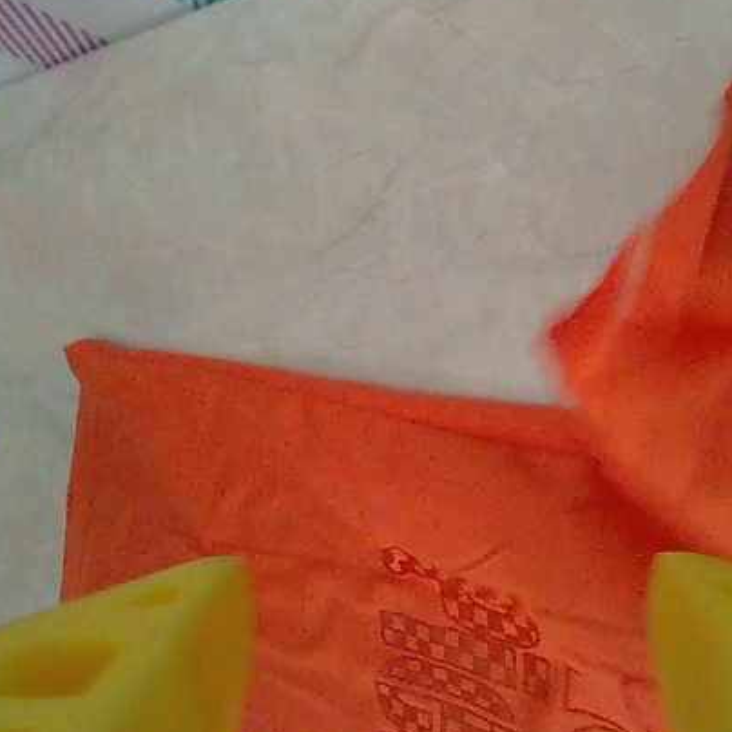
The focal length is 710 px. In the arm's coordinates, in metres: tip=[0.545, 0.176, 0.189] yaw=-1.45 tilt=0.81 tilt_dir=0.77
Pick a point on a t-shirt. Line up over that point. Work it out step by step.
T-shirt: pixel (319, 488)
Where the gripper would land: (710, 501)
Error right in the image ≈ -0.180 m
Error up in the image ≈ -0.002 m
Image right, in the arm's axes = (cos(yaw), sin(yaw)) = (cos(-1.45), sin(-1.45)) = (0.121, -0.993)
Image up, in the arm's axes = (-sin(yaw), cos(yaw)) = (0.993, 0.121)
Move = error right * image right + error up * image up = -0.180 * (0.121, -0.993) + (-0.002) * (0.993, 0.121) = (-0.024, 0.178) m
New position = tip + move = (0.545, 0.176) + (-0.024, 0.178) = (0.521, 0.354) m
Length of the move = sqrt((-0.024)^2 + 0.178^2) = 0.180 m
Lined up to begin with (within 0.02 m)? 0.180 >= 0.02, so no
